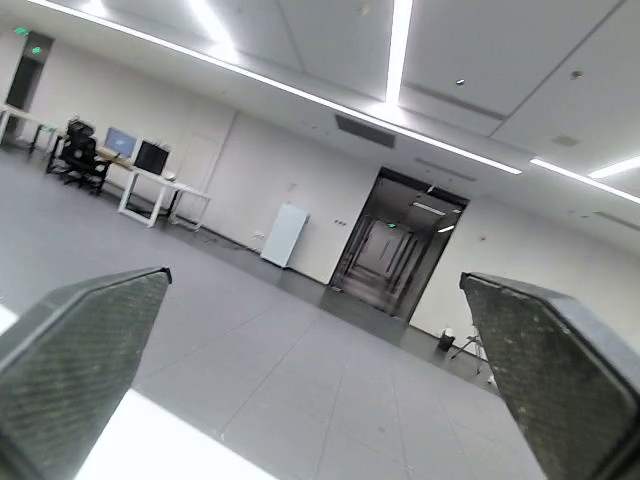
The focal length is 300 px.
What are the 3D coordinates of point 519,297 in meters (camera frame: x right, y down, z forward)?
(0.046, 0.009, 0.069)

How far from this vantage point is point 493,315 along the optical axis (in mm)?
80

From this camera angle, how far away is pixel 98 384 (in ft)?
0.22

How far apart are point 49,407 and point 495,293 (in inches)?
3.90

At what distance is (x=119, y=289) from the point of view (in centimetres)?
7.3

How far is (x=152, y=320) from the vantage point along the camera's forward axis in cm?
9.1

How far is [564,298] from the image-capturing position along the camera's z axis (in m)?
0.06

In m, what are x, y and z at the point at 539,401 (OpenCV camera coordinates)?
(0.047, 0.031, 0.065)

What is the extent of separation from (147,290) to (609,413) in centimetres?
10.5

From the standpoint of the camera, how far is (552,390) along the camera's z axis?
0.201 feet

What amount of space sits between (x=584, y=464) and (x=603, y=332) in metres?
0.02

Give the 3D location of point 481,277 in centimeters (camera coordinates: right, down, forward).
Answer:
(4.6, 0.6, 8.6)

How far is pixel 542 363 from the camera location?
0.209ft

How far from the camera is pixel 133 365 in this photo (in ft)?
0.27

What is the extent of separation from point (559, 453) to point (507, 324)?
0.089ft

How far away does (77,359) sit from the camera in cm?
6.1
